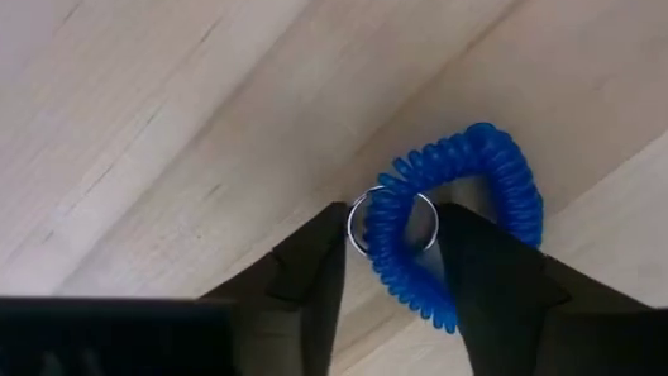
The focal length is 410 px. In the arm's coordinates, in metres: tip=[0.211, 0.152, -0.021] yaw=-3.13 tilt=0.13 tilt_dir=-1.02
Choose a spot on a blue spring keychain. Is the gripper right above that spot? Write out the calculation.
Blue spring keychain: pixel (514, 189)
Where the gripper would land: (395, 224)
Error right in the image ~ 0.025 m
Error up in the image ~ 0.015 m
Image right, in the arm's axes = (cos(yaw), sin(yaw)) = (cos(-3.13), sin(-3.13)) = (-1.000, -0.012)
Image up, in the arm's axes = (-sin(yaw), cos(yaw)) = (0.012, -1.000)
Move = error right * image right + error up * image up = 0.025 * (-1.000, -0.012) + 0.015 * (0.012, -1.000) = (-0.025, -0.015) m
New position = tip + move = (0.211, 0.152) + (-0.025, -0.015) = (0.186, 0.137) m
Length of the move = sqrt((-0.025)**2 + (-0.015)**2) = 0.029 m
Lined up (within 0.02 m)? 0.029 >= 0.02, so no
